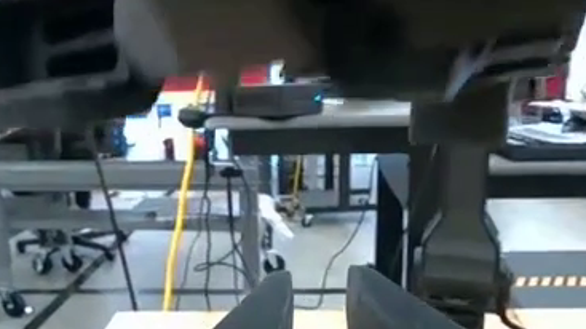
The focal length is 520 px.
Query: What's the camera depth reading for pixel (x=277, y=267)? I need it in centimeters.
Result: about 264.0 cm
Query: farther from camera: pixel (x=77, y=285) than pixel (x=364, y=141)?
Result: yes
Query: Is pixel (x=133, y=257) nearer the camera than pixel (x=69, y=82) is?
Result: no
Query: Give me the range from the camera to pixel (x=497, y=262). I need it in centimeters.
Result: about 47.9 cm
